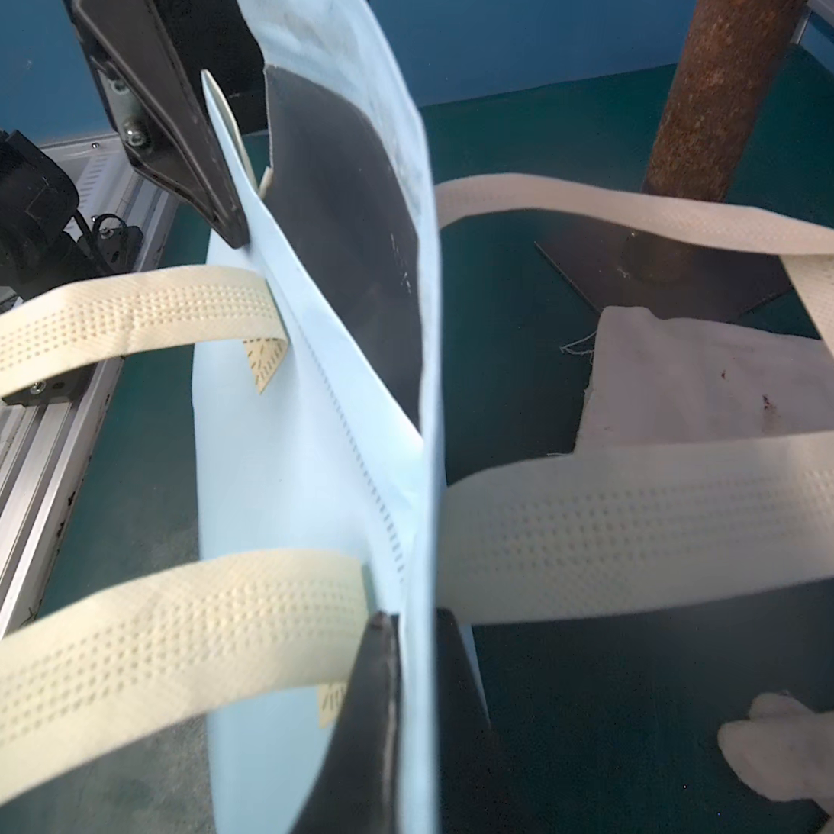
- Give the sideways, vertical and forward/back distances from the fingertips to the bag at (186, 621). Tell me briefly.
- Roughly 3.5 cm to the left, 0.9 cm up and 0.3 cm back.
